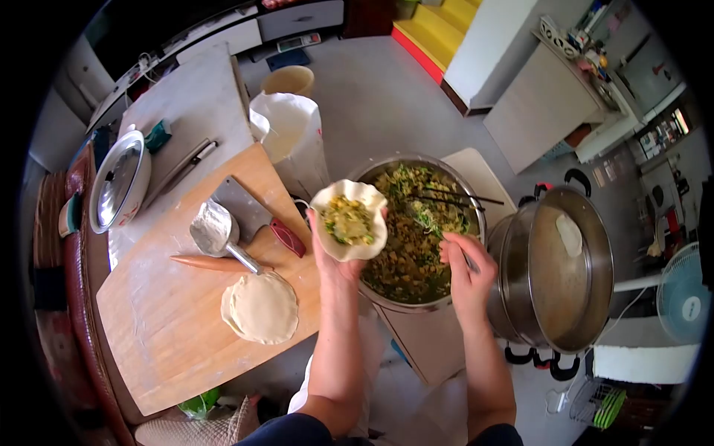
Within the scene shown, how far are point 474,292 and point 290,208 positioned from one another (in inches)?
16.23

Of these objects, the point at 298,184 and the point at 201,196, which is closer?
the point at 201,196

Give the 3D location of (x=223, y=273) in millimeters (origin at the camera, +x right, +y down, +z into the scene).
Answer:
(-339, 93, 445)

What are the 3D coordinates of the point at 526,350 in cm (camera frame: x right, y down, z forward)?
(39.1, 29.4, 41.4)

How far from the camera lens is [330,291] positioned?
0.34m

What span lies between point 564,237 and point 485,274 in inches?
12.99

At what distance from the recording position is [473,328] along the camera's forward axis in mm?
283

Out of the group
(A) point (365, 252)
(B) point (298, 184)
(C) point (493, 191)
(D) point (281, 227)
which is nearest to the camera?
(A) point (365, 252)

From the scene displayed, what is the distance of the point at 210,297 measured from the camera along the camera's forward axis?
424 millimetres

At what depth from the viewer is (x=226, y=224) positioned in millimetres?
467

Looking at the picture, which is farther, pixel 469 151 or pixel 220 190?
pixel 469 151

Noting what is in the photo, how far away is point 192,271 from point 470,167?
81.6cm

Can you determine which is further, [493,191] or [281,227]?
[493,191]

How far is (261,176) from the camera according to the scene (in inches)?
20.29

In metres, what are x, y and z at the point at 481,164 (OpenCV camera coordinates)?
(0.344, -0.211, 0.622)

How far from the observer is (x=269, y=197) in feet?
1.64

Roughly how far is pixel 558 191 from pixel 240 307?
71.3 centimetres

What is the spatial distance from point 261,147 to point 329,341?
19.87 inches

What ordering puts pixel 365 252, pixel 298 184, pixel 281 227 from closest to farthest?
pixel 365 252, pixel 281 227, pixel 298 184

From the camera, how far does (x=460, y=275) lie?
28.1cm

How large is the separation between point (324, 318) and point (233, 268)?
0.867 ft

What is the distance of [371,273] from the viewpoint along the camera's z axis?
1.574 ft

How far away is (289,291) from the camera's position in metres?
0.45
